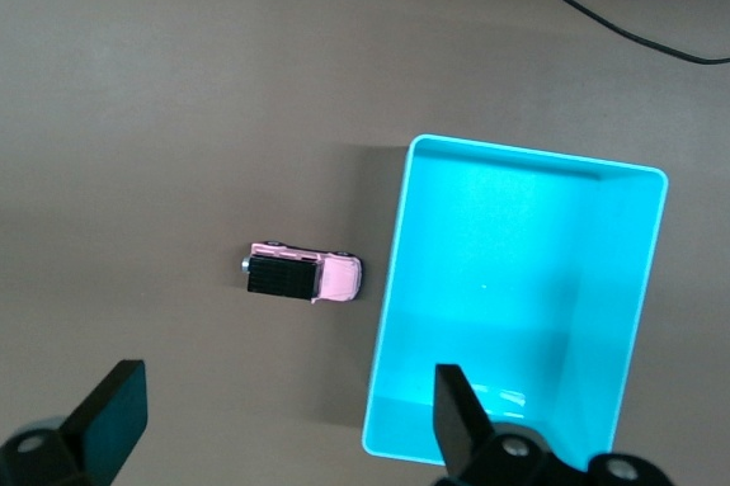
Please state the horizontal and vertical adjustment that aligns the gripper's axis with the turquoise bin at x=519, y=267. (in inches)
right: 9.0; down: 2.6
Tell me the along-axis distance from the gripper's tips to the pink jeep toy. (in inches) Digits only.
13.5
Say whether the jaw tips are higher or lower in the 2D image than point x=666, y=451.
higher
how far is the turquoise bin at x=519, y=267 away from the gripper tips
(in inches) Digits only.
17.5
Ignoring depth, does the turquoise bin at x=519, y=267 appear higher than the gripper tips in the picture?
yes
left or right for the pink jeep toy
left
